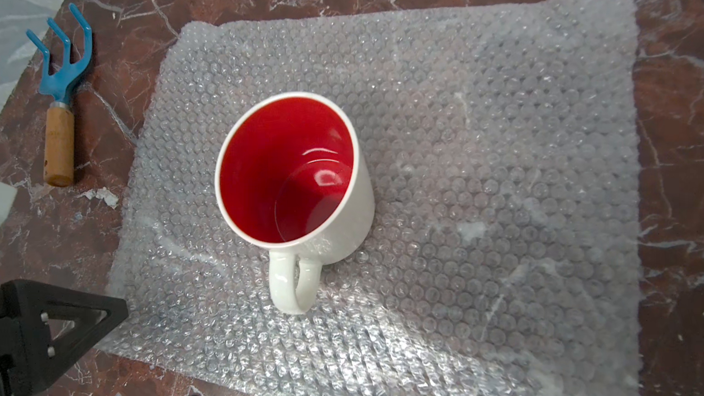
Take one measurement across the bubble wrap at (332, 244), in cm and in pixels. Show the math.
Actual span ~ 40.1 cm
Opposite edges: (120, 242), (635, 248)
Span in pixels = sqrt((635 - 120)**2 + (248 - 242)**2) = 515 px
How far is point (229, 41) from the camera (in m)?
0.306
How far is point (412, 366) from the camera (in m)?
0.206
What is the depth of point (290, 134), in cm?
20.1
